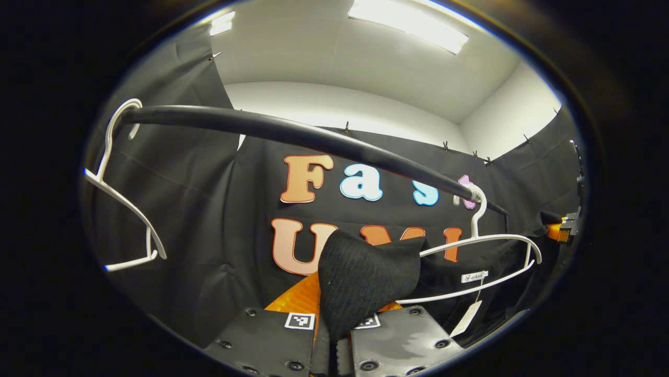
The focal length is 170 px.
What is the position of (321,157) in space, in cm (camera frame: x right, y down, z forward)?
(-6.7, -20.8, 90.3)

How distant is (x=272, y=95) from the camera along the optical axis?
1.573 m

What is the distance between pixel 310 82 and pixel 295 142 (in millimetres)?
2276

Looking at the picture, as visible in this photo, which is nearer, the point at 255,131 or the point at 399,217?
the point at 255,131

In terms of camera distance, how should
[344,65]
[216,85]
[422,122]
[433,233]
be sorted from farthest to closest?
[422,122] > [344,65] > [433,233] > [216,85]

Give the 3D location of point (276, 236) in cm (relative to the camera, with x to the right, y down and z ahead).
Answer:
(-28.5, 26.0, 77.3)

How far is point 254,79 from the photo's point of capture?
1.600 meters

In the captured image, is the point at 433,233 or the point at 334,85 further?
the point at 334,85

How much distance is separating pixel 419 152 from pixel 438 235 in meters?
0.636

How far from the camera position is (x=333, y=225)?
79.4 centimetres

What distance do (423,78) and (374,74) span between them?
667 millimetres

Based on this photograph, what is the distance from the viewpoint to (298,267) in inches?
28.53

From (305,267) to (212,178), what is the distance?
68.7cm

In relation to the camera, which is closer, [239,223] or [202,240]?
[202,240]

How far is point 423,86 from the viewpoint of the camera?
1.559 meters

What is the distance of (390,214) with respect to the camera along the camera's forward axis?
823 millimetres

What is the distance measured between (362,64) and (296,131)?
6.940 feet

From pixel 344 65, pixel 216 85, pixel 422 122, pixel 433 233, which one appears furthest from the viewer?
pixel 422 122

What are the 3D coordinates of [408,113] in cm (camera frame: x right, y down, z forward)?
(95.2, -111.7, 177.3)

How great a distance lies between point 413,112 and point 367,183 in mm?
1685

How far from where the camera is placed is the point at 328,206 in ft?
2.726

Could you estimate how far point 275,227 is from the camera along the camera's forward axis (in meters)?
0.783

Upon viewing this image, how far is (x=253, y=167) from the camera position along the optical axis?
88.9 cm
